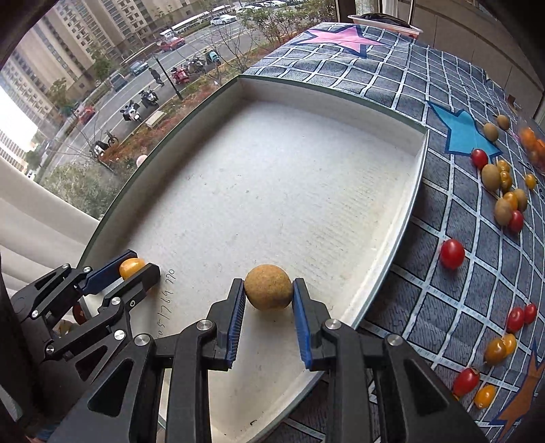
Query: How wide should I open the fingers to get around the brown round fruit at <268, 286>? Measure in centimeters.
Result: It's about 2.6 cm across.
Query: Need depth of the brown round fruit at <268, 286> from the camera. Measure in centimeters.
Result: That's 10.9 cm.
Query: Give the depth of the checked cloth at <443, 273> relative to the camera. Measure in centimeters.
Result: That's 11.3 cm.
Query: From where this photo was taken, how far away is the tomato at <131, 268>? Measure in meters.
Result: The camera is 0.138 m from the tomato at <131, 268>.
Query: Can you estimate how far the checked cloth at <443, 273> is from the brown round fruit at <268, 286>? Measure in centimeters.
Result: 13.0 cm or so.
